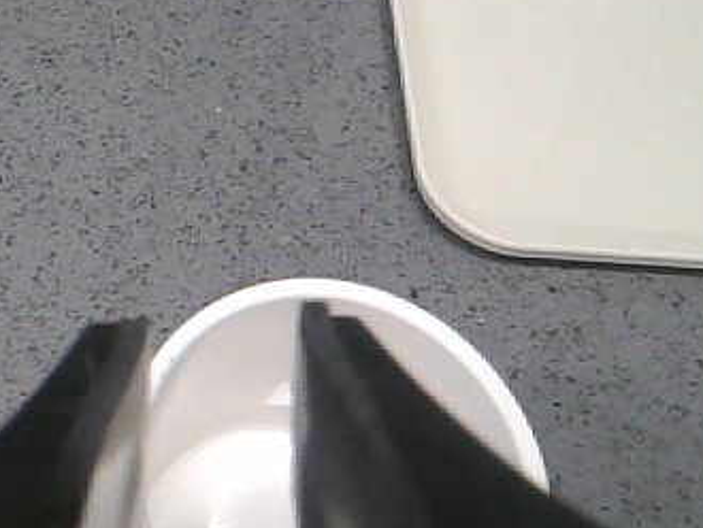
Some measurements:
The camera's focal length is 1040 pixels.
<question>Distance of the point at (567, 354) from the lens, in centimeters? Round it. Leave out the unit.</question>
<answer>37</answer>
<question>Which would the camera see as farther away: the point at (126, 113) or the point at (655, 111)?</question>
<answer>point at (655, 111)</answer>
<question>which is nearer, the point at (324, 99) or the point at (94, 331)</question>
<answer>point at (94, 331)</answer>
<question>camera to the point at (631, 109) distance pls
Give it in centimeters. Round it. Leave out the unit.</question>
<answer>43</answer>
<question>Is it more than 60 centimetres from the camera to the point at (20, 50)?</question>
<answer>no</answer>
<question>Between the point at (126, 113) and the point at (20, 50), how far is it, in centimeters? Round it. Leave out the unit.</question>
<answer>5</answer>
